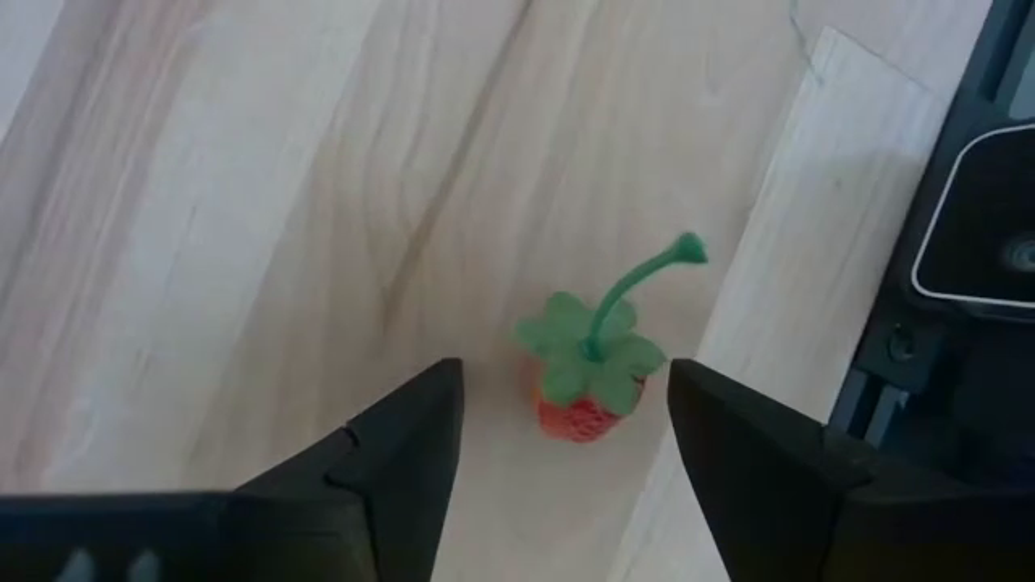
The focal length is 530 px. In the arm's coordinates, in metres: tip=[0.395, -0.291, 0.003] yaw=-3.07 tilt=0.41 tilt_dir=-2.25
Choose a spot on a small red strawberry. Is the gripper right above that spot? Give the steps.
Small red strawberry: at (581, 414)
Spot straight below the gripper: (570, 387)
Gap right in the picture ≈ 0.000 m
Gap up in the picture ≈ -0.004 m
Picture right, in the arm's axes = (cos(yaw), sin(yaw)) = (cos(-3.07), sin(-3.07)) = (-0.997, -0.072)
Picture up, in the arm's axes = (-sin(yaw), cos(yaw)) = (0.072, -0.997)
Move = gap right * picture right + gap up * picture up = 0.000 * (-0.997, -0.072) + (-0.004) * (0.072, -0.997) = (0.000, 0.004) m
New position = tip + move = (0.395, -0.291) + (0.000, 0.004) = (0.395, -0.287) m
Length of the move = sqrt(0.000^2 + 0.004^2) = 0.004 m
Lined up (within 0.02 m)? 0.004 < 0.02, so yes
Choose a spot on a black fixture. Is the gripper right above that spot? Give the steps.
Black fixture: at (971, 212)
Spot straight below the gripper: (570, 387)
Gap right in the picture ≈ 0.093 m
Gap up in the picture ≈ 0.037 m
Picture right, in the arm's axes = (cos(yaw), sin(yaw)) = (cos(-3.07), sin(-3.07)) = (-0.997, -0.072)
Picture up, in the arm's axes = (-sin(yaw), cos(yaw)) = (0.072, -0.997)
Move = gap right * picture right + gap up * picture up = 0.093 * (-0.997, -0.072) + 0.037 * (0.072, -0.997) = (-0.090, -0.044) m
New position = tip + move = (0.395, -0.291) + (-0.090, -0.044) = (0.305, -0.335) m
Length of the move = sqrt((-0.090)^2 + (-0.044)^2) = 0.100 m
Lined up (within 0.02 m)? 0.100 >= 0.02, so no
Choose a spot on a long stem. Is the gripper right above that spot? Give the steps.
Long stem: at (633, 275)
Spot straight below the gripper: (570, 387)
Gap right in the picture ≈ 0.017 m
Gap up in the picture ≈ 0.023 m
Picture right, in the arm's axes = (cos(yaw), sin(yaw)) = (cos(-3.07), sin(-3.07)) = (-0.997, -0.072)
Picture up, in the arm's axes = (-sin(yaw), cos(yaw)) = (0.072, -0.997)
Move = gap right * picture right + gap up * picture up = 0.017 * (-0.997, -0.072) + 0.023 * (0.072, -0.997) = (-0.015, -0.024) m
New position = tip + move = (0.395, -0.291) + (-0.015, -0.024) = (0.380, -0.315) m
Length of the move = sqrt((-0.015)^2 + (-0.024)^2) = 0.028 m
Lined up (within 0.02 m)? 0.028 >= 0.02, so no
